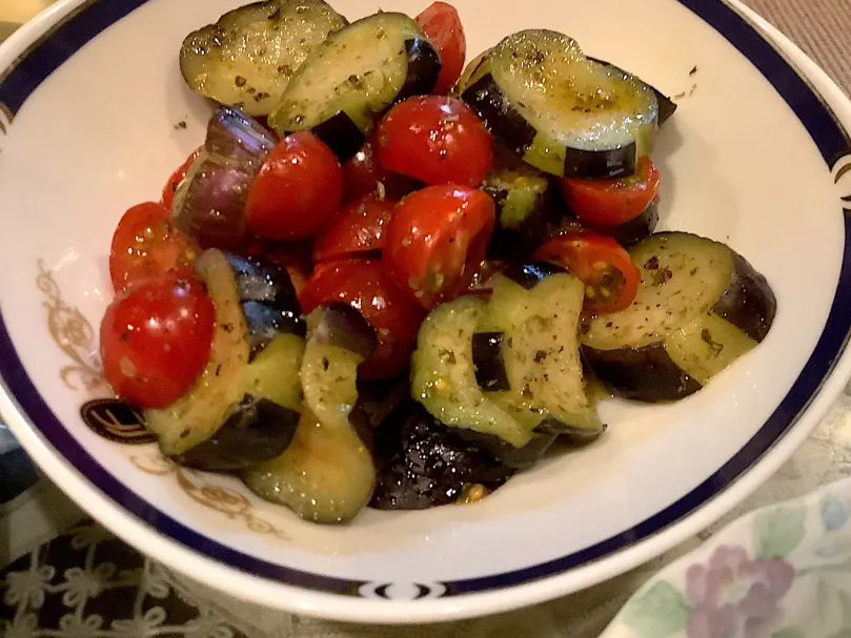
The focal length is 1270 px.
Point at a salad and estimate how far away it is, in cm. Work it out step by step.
Pixel: (410, 261)
Endpoints: (110, 276), (763, 276)
Span in the image = 763 − 110 = 653 px
Physical span ≈ 15.1 cm
Depth = focal length × physical span / span in the image = 1270 × 15.1 / 653 = 29.4 cm
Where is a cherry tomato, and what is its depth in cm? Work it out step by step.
Pixel: (157, 340)
Endpoints: (129, 403), (186, 274)
Span in the image = √((186 − 129)² + (403 − 274)²) = 141 px
Physical span ≈ 3.0 cm
Depth = focal length × physical span / span in the image = 1270 × 3.0 / 141 = 27.0 cm
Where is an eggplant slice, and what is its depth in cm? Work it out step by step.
Pixel: (232, 388)
Endpoints: (222, 470), (226, 255)
Span in the image = √((226 − 222)² + (470 − 255)²) = 215 px
Physical span ≈ 4.5 cm
Depth = focal length × physical span / span in the image = 1270 × 4.5 / 215 = 26.6 cm
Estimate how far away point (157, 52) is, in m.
0.330
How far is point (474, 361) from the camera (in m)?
0.279
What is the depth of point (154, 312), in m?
0.273
